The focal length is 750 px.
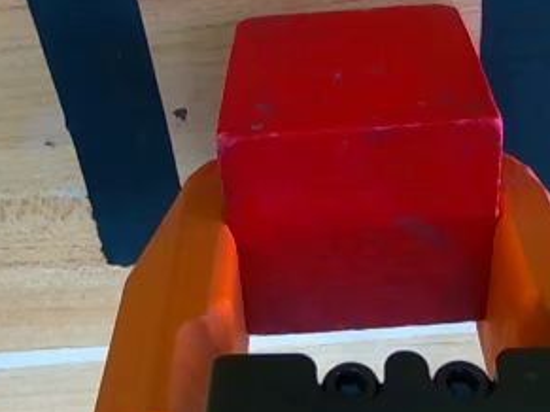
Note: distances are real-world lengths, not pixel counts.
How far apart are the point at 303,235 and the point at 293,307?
15mm

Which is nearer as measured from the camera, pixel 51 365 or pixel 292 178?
pixel 292 178

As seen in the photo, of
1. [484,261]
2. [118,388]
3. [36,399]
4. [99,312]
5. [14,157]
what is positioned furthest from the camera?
[36,399]

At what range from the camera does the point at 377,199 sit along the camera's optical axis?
0.367 feet

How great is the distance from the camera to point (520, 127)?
0.481ft

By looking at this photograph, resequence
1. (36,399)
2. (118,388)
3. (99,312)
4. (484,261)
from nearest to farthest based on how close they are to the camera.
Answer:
1. (118,388)
2. (484,261)
3. (99,312)
4. (36,399)

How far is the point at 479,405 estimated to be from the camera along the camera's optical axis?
7.5 centimetres

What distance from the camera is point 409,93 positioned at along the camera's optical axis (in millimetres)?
110

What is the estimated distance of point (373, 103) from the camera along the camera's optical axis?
0.357 feet

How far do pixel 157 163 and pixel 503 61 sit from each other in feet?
0.236

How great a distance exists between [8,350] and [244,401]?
13.2 cm

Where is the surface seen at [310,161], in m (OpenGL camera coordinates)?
(0.005, 0.007, -0.108)

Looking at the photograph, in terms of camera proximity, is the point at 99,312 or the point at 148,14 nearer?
the point at 148,14

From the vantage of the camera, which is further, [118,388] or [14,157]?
[14,157]

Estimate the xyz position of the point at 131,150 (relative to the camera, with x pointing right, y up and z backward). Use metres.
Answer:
(-0.029, 0.012, -0.153)

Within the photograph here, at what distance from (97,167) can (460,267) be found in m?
0.078

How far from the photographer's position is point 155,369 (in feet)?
0.311

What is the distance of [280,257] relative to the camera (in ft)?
0.391

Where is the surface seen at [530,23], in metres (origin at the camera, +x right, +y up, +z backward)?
(0.047, 0.033, -0.132)

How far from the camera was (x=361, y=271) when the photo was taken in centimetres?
12.0

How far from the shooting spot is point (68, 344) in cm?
19.1
